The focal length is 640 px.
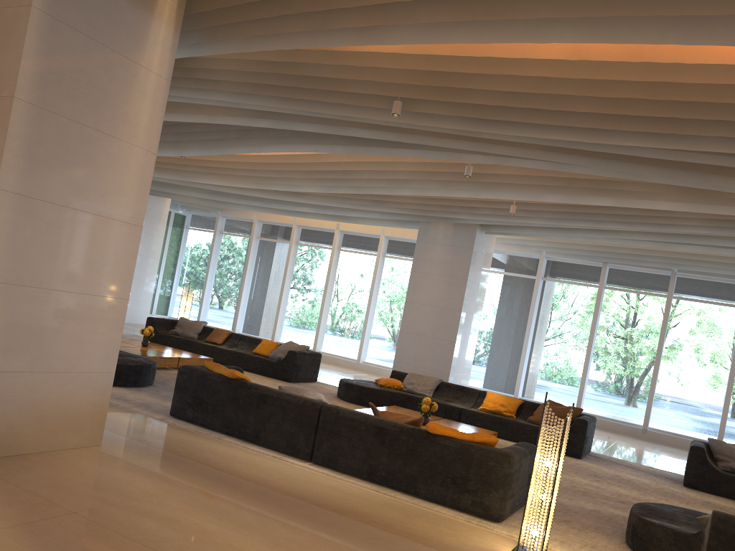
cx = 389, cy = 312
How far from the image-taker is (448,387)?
1077 cm

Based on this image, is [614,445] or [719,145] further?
[614,445]

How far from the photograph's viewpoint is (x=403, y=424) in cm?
572

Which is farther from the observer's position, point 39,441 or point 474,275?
point 474,275

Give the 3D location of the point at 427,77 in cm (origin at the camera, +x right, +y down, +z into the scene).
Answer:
(36, -224, 606)

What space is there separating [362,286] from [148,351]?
7135 millimetres

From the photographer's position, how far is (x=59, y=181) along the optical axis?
4.65 metres

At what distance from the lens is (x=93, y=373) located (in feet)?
17.0

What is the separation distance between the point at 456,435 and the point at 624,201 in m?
4.59

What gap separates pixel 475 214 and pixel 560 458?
7362 millimetres

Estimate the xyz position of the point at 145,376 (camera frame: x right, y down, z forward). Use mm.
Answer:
(-3157, 829, 8228)

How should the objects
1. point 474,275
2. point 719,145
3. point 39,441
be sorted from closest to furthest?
point 39,441 < point 719,145 < point 474,275

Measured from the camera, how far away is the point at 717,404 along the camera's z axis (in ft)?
41.8

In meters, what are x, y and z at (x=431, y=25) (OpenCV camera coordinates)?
(0.30, -2.07, 4.58)

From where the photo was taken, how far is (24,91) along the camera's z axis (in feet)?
14.2

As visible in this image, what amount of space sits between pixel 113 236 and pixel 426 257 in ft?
27.4

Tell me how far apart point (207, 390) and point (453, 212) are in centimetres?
643

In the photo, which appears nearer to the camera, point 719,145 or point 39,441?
point 39,441

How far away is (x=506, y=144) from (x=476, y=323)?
678 cm

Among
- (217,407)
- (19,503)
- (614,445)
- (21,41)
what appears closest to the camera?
(19,503)

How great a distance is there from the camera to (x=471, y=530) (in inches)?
195

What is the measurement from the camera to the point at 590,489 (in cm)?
719

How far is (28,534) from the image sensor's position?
3442mm
